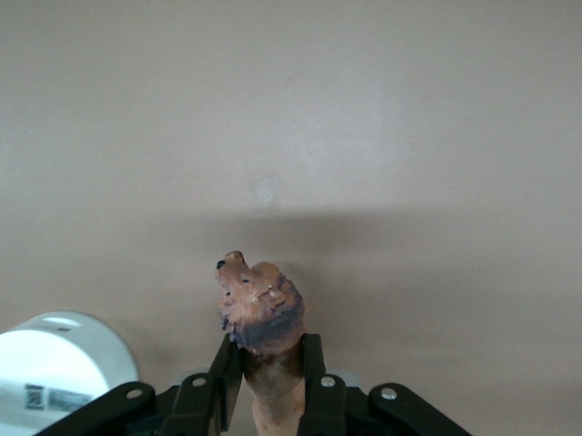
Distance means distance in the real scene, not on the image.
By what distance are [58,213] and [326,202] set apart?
0.21 meters

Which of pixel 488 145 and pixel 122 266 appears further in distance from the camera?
pixel 122 266

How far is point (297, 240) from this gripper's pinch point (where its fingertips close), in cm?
11.3

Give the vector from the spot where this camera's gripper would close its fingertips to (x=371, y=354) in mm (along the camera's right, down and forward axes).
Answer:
(70, 41, 108)

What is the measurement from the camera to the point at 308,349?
145 mm

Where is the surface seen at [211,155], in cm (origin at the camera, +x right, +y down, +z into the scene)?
(-6.1, -4.9, 26.1)

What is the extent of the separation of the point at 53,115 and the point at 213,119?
0.12 m

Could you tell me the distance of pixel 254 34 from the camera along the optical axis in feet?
0.82

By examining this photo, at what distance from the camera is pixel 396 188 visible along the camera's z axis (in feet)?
0.84

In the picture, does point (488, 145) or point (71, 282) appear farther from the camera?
point (71, 282)

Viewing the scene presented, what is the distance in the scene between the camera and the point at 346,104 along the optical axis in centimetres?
25.1

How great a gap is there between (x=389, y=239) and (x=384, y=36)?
5.63 inches

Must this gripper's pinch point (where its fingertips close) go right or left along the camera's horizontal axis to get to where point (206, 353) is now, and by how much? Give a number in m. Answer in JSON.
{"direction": "left", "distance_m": 0.059}

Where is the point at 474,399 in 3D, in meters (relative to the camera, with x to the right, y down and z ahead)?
(0.140, 0.137, 0.270)

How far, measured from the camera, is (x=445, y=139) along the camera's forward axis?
249 millimetres

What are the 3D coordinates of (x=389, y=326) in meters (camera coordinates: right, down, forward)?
(0.073, 0.080, 0.268)

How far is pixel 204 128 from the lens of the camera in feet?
0.85

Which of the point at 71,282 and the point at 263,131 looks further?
the point at 71,282

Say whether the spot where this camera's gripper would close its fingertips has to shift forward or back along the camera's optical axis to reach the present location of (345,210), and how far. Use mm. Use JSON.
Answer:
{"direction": "forward", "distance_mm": 96}

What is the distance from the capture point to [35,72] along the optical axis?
0.859 feet

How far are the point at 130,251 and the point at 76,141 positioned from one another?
93 mm

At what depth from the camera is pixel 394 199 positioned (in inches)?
10.10

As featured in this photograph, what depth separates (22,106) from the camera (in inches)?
10.46

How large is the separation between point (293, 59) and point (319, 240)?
5.18 inches

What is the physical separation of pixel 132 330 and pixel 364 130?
0.24 metres
